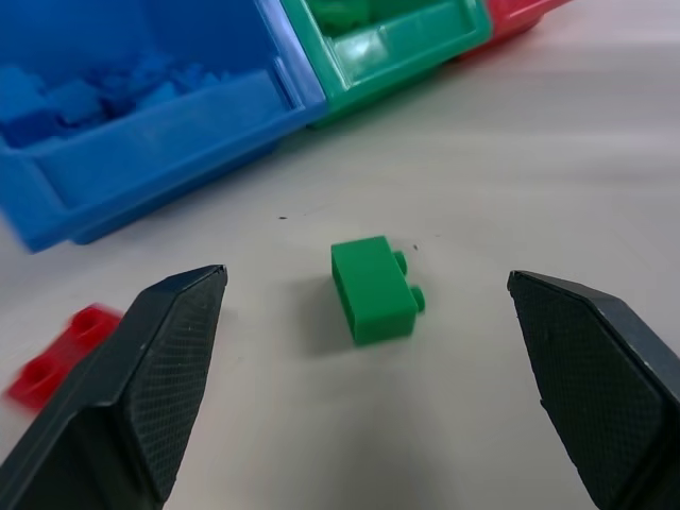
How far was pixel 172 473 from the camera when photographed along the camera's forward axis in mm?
70

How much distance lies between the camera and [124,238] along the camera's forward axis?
0.547 feet

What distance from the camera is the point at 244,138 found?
156 mm

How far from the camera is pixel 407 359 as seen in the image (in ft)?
0.41

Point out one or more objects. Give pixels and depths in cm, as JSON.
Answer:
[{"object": "green brick", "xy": [372, 288], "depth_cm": 12.5}]

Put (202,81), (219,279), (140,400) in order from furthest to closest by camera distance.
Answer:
(202,81)
(219,279)
(140,400)

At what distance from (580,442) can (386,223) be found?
0.348 feet

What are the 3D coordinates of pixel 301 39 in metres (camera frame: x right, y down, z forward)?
(-0.015, -0.088, 0.169)

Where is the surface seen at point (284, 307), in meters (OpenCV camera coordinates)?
(-0.018, 0.017, 0.140)

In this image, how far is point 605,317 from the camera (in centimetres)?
6.9

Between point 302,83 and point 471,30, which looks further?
point 471,30

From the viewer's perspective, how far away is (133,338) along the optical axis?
64 millimetres

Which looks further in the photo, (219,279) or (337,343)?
(337,343)

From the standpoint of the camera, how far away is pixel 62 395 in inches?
2.20

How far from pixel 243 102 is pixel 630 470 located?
15.3cm

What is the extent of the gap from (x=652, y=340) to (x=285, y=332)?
0.314ft

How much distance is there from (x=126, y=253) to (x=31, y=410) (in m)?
0.07

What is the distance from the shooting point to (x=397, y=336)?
5.07 inches
